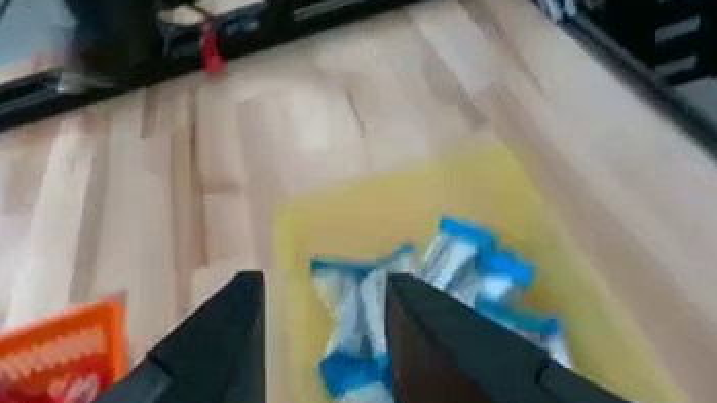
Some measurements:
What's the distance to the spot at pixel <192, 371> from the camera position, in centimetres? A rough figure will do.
Somewhere near 7 centimetres.
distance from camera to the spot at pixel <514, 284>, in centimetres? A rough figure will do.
About 33 centimetres.
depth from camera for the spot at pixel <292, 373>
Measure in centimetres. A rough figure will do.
I'd estimate 35 centimetres.
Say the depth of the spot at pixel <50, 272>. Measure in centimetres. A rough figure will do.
I'd estimate 45 centimetres.
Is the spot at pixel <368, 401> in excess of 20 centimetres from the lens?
Yep.
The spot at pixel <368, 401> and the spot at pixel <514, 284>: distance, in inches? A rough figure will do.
Just about 4 inches.
